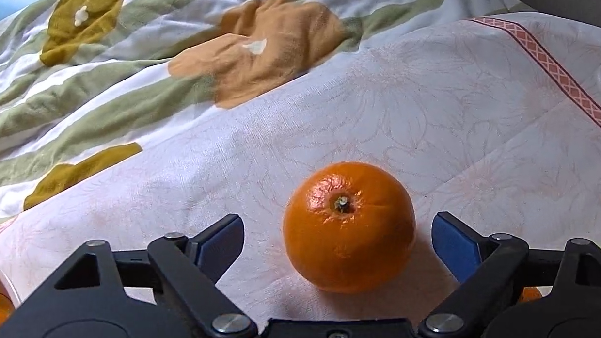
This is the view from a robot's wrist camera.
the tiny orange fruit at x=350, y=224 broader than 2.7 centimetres yes
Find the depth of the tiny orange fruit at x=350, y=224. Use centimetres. 13.9
